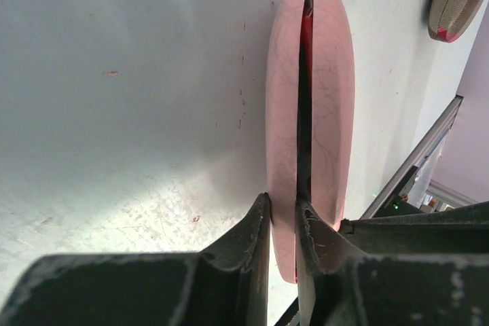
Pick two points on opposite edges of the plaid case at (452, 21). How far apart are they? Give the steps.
Physical span ≈ 3.8 cm
Endpoints: (428, 21), (471, 21)
Span in pixels = 471 - 428 = 43 px
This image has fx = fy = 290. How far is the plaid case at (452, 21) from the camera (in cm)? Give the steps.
Depth = focal length * physical span / span in pixels = 290 * 3.8 / 43 = 25.6 cm
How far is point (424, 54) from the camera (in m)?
0.322
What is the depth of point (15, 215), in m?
0.092
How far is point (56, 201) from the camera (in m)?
0.099
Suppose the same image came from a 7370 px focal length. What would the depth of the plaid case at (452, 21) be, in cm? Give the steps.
Depth = focal length * physical span / span in pixels = 7370 * 3.8 / 43 = 651.3 cm
